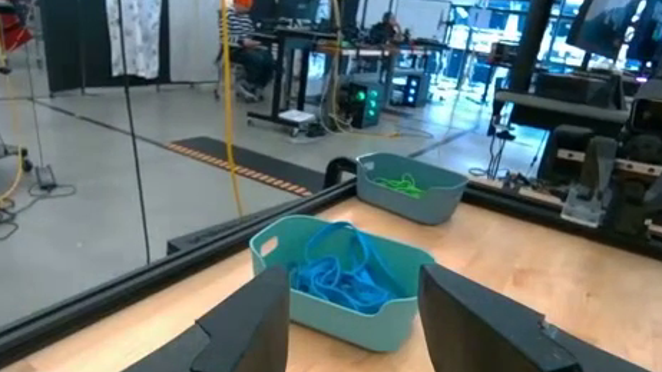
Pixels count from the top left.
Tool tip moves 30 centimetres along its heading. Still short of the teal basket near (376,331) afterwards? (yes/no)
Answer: No
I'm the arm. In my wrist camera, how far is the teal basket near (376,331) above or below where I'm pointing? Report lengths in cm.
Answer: Down 15.6 centimetres
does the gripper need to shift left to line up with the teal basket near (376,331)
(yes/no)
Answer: No
